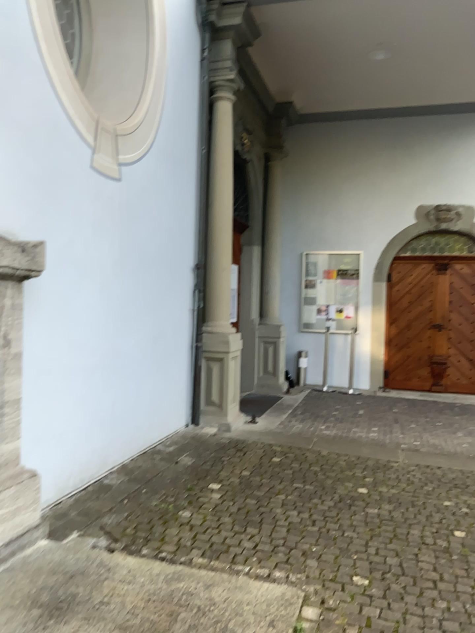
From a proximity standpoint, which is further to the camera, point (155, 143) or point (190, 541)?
point (155, 143)

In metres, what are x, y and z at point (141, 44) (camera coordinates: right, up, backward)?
(-0.83, 2.29, -4.61)

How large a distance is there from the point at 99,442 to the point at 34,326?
123 centimetres

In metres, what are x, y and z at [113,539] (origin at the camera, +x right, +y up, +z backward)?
(-0.69, -1.29, -3.00)

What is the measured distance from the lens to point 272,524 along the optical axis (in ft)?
11.0

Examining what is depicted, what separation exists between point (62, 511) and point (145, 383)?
167 cm

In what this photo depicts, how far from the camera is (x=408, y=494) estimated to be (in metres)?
4.09

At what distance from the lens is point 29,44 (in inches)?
118

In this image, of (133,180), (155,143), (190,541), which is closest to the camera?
(190,541)

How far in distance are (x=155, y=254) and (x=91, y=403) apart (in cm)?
159

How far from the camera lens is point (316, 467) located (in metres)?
4.61

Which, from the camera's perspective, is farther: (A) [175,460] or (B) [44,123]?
(A) [175,460]

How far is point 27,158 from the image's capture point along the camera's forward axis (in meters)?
3.04

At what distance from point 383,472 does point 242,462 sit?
3.99 feet

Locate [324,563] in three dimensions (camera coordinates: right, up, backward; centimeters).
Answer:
(47, -137, -287)

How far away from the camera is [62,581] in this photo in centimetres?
250

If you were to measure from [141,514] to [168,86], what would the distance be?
3.73 metres

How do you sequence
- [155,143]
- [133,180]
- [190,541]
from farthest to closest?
[155,143] → [133,180] → [190,541]

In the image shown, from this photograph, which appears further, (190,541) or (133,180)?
(133,180)

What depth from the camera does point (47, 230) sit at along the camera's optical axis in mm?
3230

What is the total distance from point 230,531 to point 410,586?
1.05 m

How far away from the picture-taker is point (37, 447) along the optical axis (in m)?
3.18

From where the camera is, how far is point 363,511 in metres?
3.69
